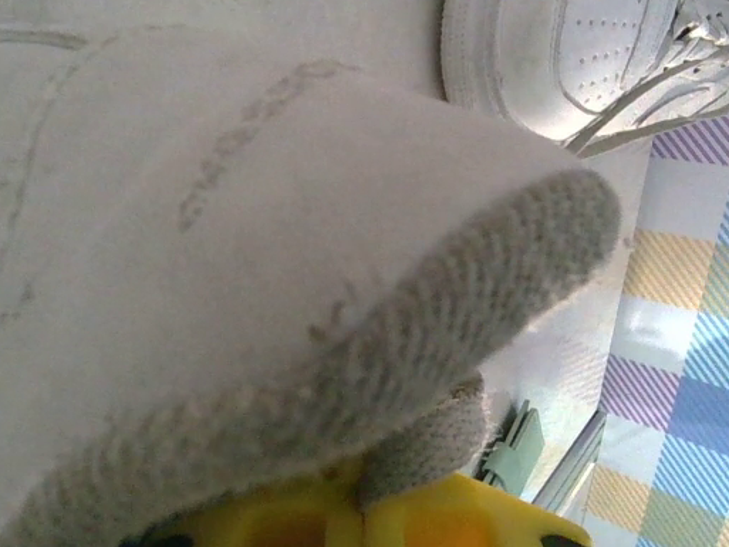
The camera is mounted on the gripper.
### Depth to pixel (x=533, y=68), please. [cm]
21.1 cm

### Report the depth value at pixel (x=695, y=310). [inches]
26.4 in

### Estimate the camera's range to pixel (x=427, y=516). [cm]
7.2 cm

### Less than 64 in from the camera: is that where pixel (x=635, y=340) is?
yes

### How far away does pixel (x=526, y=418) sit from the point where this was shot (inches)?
16.4 in

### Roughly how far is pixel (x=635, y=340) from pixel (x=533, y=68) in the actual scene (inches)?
24.0 in

